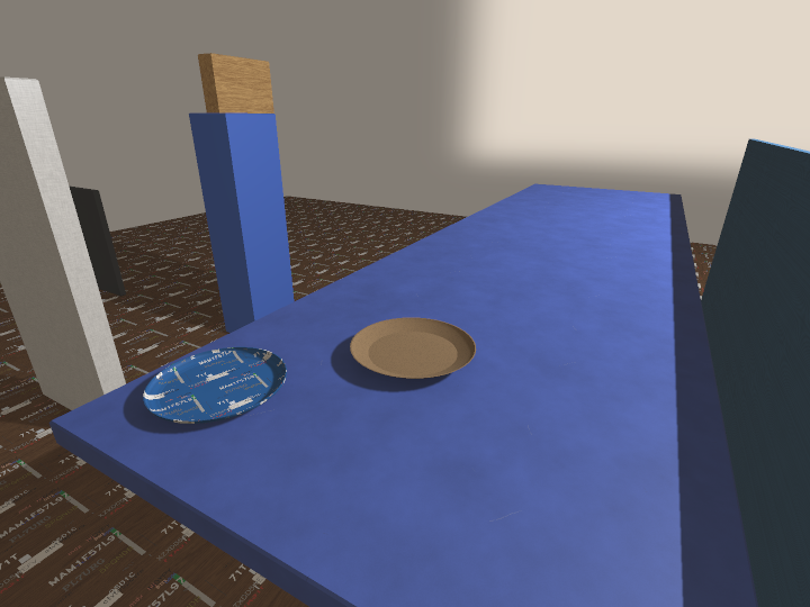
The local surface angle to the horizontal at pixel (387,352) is 0°.
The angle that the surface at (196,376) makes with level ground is 0°.
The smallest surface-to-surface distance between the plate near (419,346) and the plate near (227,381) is 3.1 inches.
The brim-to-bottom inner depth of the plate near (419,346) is 0.4 inches.
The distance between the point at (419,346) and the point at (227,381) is 9.3 inches.
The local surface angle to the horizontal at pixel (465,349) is 26°.
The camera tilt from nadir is 67°.
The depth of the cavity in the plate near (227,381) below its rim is 0.3 inches.
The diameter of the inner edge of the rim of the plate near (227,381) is 5.7 inches.
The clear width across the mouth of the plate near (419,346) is 6.2 inches.
